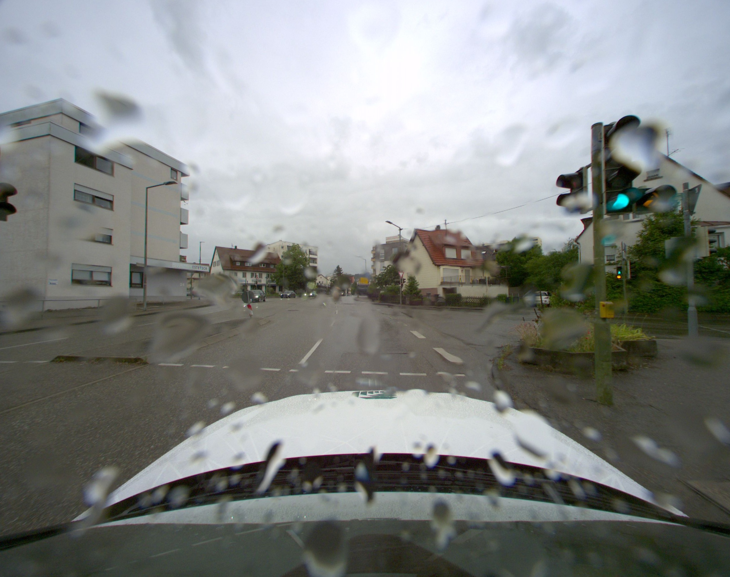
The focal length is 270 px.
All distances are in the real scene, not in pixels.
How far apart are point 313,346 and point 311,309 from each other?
14010mm

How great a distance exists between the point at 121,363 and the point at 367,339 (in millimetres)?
5768

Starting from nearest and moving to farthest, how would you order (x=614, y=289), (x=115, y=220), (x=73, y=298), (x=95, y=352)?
(x=95, y=352) < (x=614, y=289) < (x=73, y=298) < (x=115, y=220)

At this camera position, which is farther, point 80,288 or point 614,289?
point 80,288

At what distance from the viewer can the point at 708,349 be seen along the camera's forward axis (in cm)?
596

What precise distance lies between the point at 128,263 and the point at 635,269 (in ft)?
124

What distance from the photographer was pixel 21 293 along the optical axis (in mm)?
18823

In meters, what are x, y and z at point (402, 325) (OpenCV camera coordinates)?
(1.39, 1.65, 11.74)

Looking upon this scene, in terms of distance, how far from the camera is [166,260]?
26.8 meters

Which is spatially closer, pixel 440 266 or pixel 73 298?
pixel 73 298

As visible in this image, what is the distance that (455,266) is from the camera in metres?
31.5

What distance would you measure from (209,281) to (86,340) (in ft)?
245

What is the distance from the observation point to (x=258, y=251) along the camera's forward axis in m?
78.9

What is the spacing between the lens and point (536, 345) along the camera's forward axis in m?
5.24

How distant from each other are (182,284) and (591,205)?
35.6 m

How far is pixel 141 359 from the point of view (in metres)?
5.64

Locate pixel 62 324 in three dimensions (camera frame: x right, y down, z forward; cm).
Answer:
(-1316, 157, 1167)

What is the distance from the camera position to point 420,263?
3360cm

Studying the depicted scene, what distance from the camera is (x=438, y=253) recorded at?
31.8m

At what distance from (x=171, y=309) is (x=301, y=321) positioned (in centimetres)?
1251

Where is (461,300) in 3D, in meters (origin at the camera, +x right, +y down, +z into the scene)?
(8.35, 1.19, 25.03)

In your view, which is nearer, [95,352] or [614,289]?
[95,352]

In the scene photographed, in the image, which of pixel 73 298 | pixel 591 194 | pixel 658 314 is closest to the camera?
pixel 591 194
